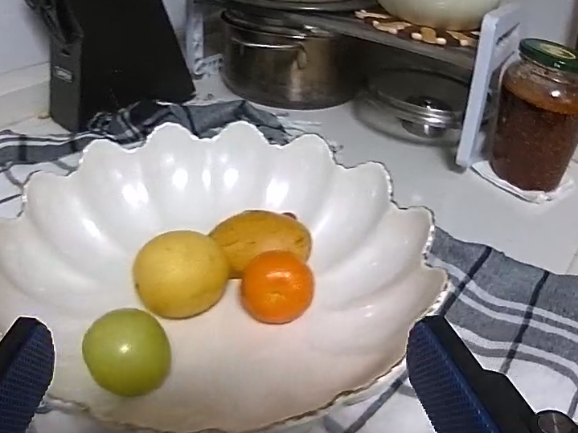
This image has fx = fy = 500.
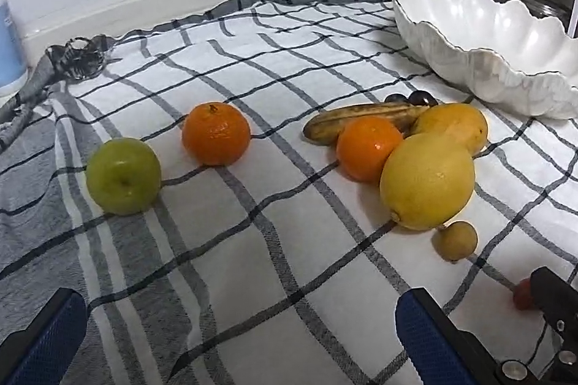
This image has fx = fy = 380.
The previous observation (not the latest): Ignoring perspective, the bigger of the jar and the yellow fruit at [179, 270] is the jar.
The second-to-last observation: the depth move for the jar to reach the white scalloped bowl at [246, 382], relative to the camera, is closer
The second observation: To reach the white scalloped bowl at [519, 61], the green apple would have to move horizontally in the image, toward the right.
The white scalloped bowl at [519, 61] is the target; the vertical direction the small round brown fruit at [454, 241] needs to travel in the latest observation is up.
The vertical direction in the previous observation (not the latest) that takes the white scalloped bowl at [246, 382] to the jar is up.
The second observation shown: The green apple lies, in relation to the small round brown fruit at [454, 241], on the left side of it in the image.
